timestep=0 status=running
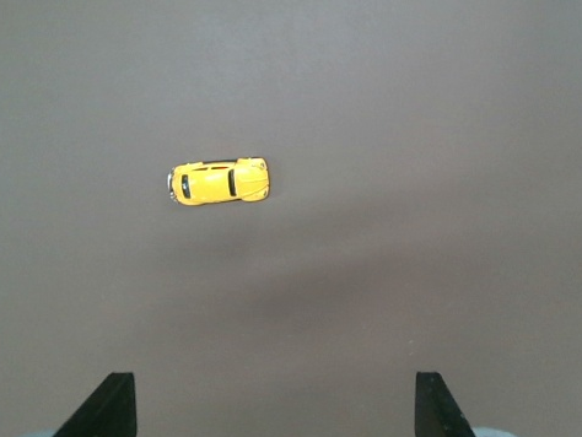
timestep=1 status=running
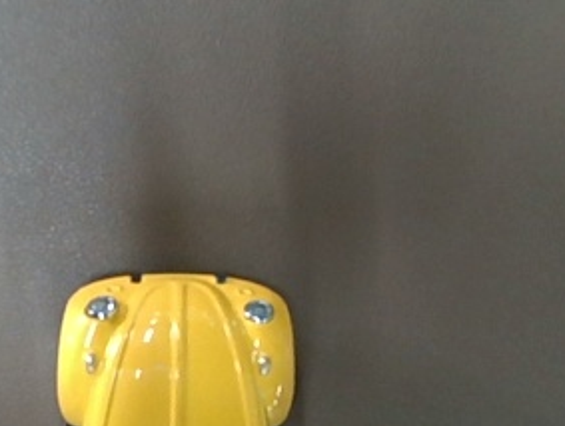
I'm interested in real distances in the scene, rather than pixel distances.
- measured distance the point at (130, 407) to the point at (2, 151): 6 cm
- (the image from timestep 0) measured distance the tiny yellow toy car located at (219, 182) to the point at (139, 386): 28 cm
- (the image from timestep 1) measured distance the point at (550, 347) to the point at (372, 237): 5 cm
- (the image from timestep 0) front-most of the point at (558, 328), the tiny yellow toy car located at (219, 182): the tiny yellow toy car located at (219, 182)
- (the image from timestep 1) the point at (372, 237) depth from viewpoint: 17 cm
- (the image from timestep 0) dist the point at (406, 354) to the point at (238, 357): 21 cm
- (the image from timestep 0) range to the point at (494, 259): 56 cm
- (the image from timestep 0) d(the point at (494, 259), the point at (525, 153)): 13 cm
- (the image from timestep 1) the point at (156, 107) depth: 15 cm
